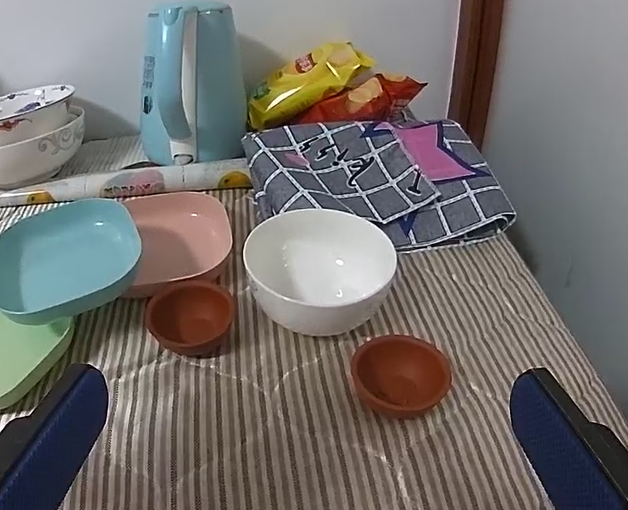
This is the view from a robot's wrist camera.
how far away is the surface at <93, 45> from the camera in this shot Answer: roughly 599 millimetres
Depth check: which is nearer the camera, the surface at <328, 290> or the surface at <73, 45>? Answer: the surface at <328, 290>
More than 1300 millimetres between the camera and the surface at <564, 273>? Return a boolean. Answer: false
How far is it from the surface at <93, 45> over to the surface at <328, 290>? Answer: roughly 512 millimetres
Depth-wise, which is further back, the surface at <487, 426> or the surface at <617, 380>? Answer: the surface at <617, 380>
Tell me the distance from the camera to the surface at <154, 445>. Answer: roughly 295 millimetres
